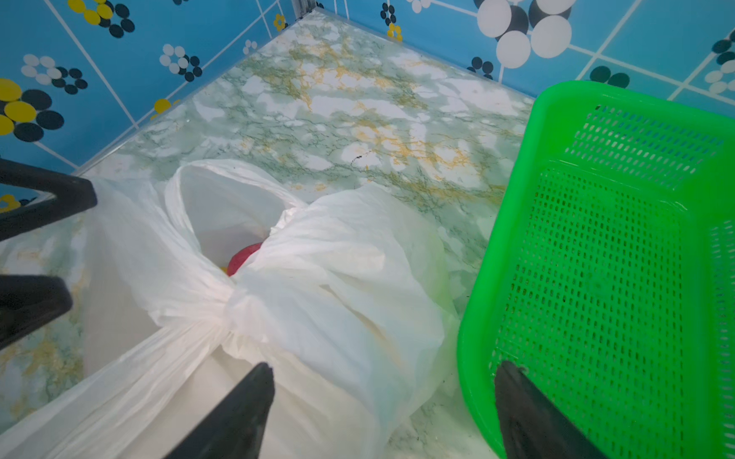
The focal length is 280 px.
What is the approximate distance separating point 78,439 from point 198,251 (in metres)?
0.076

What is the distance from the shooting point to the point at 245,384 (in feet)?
0.282

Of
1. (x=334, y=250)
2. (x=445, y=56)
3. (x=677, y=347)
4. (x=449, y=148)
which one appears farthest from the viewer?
(x=445, y=56)

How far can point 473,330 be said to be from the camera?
21.0cm

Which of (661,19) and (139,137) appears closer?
(661,19)

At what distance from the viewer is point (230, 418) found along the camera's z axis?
0.073 m

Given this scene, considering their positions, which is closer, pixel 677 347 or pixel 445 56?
pixel 677 347

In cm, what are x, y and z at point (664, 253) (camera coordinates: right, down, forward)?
(34.5, 2.6, 31.0)

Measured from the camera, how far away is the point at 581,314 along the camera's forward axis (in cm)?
29.2

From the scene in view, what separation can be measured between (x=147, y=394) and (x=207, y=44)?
608 millimetres

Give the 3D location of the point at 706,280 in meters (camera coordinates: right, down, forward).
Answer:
(0.367, 0.053, 0.287)

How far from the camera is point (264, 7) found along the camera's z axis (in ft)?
1.923

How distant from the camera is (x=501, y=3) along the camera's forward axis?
1.331 feet

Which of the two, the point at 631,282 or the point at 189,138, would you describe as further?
the point at 189,138

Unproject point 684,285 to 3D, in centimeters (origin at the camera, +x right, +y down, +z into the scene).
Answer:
(35.0, 5.8, 29.5)

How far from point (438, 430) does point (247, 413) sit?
0.807 feet

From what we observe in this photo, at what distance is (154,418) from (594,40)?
58.0 centimetres

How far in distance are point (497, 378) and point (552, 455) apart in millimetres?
26

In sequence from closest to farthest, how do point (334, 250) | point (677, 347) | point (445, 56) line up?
point (334, 250) → point (677, 347) → point (445, 56)

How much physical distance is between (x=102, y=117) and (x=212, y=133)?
0.199m

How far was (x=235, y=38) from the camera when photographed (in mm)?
574

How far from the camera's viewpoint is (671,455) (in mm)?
238

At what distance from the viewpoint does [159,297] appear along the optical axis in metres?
0.153
